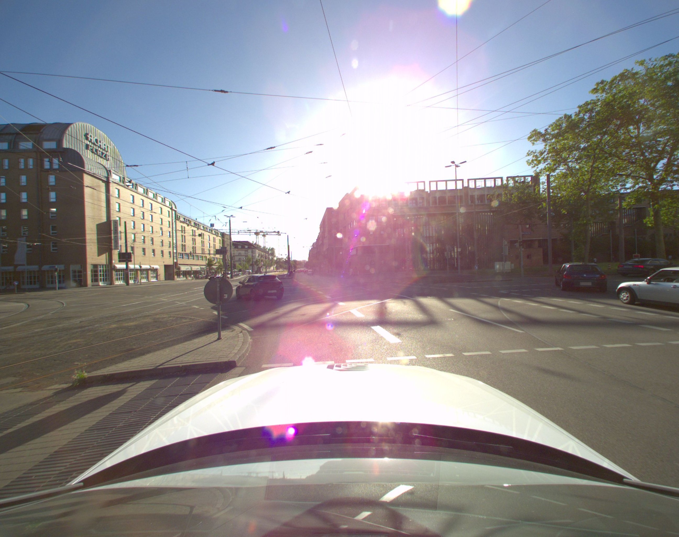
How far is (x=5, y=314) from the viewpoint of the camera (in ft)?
40.8

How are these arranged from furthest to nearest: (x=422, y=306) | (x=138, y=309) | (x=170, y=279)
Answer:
(x=170, y=279) → (x=138, y=309) → (x=422, y=306)

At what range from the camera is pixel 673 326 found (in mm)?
5959

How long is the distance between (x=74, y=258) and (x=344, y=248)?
54.3 metres

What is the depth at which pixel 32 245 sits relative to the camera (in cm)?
4220

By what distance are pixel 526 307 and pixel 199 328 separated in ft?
35.6

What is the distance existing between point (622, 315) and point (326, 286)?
60.8ft

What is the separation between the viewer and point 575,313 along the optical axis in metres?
7.73

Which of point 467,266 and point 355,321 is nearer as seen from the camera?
point 355,321

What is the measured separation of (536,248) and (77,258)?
8690 cm

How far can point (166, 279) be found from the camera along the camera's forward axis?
70793mm

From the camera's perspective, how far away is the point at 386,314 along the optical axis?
27.5ft

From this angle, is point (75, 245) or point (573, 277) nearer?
point (573, 277)

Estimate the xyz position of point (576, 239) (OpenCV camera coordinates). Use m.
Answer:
(21.61, -2.53, 23.64)

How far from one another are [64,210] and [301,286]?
47.7 metres

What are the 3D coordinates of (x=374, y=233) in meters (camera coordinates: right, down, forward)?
(6.82, -7.46, 57.10)

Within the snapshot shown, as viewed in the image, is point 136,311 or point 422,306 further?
point 136,311

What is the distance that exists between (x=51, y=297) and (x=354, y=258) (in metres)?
49.1

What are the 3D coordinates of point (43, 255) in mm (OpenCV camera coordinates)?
(-50143, -1916, 42390)

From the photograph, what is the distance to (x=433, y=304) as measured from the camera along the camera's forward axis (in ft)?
32.4

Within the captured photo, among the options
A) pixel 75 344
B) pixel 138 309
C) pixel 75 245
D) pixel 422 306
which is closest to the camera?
pixel 75 344

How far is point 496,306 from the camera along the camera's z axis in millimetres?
9035

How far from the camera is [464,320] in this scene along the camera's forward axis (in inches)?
276
